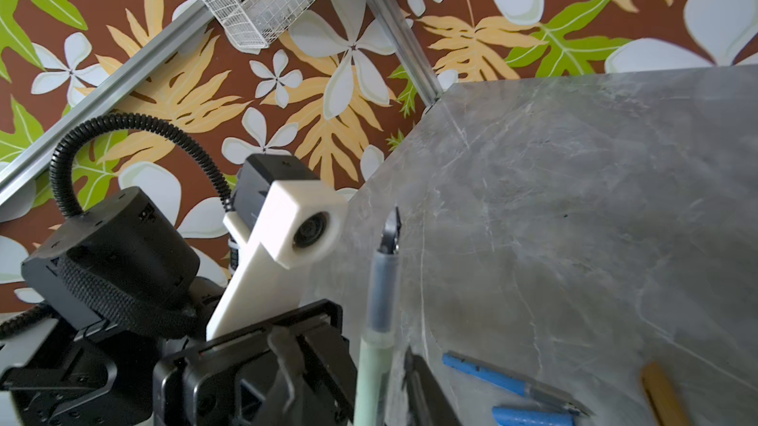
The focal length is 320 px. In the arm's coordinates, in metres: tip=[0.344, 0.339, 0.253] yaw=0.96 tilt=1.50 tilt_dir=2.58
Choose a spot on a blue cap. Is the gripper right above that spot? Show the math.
Blue cap: pixel (533, 422)
Spot straight below the gripper: below the picture
Gap right in the picture ~ 0.011 m
Gap up in the picture ~ 0.068 m
Picture right, in the arm's axes = (cos(yaw), sin(yaw)) = (cos(0.96), sin(0.96)) = (0.574, 0.819)
Picture up, in the arm's axes = (-sin(yaw), cos(yaw)) = (-0.819, 0.574)
Move = gap right * picture right + gap up * picture up = 0.011 * (0.574, 0.819) + 0.068 * (-0.819, 0.574) = (-0.049, 0.048) m
New position = tip + move = (0.344, 0.339) + (-0.049, 0.048) = (0.295, 0.387) m
Distance to move = sqrt((-0.049)**2 + 0.048**2) = 0.069 m
Lined up (within 0.02 m)? 0.069 >= 0.02, so no
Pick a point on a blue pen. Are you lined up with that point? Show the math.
Blue pen: pixel (509, 380)
Spot straight below the gripper: below the picture
Gap right in the picture ~ 0.005 m
Gap up in the picture ~ 0.100 m
Picture right, in the arm's axes = (cos(yaw), sin(yaw)) = (cos(0.96), sin(0.96)) = (0.574, 0.819)
Picture up, in the arm's axes = (-sin(yaw), cos(yaw)) = (-0.819, 0.574)
Move = gap right * picture right + gap up * picture up = 0.005 * (0.574, 0.819) + 0.100 * (-0.819, 0.574) = (-0.079, 0.061) m
New position = tip + move = (0.344, 0.339) + (-0.079, 0.061) = (0.265, 0.400) m
Distance to move = sqrt((-0.079)**2 + 0.061**2) = 0.100 m
Lined up (within 0.02 m)? 0.100 >= 0.02, so no
